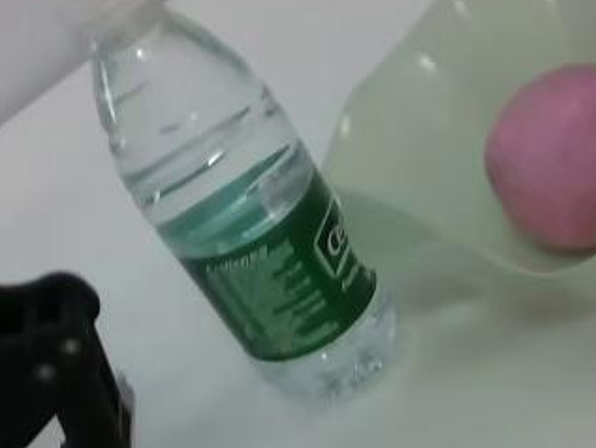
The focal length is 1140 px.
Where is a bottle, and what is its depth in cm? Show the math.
Pixel: (235, 223)
Endpoints: (141, 213), (291, 123)
Size in pixels = √((291 − 141)² + (213 − 123)²) = 175 px
True size ≈ 5.9 cm
Distance from the camera = focal length × true size / size in pixels = 1140 × 5.9 / 175 = 38.4 cm
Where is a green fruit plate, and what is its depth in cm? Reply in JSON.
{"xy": [470, 23], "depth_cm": 48.5}
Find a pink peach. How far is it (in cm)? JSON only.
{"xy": [576, 155], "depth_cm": 38.8}
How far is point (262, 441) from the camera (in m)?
0.436
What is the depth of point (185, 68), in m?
0.359
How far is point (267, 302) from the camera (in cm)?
39.4
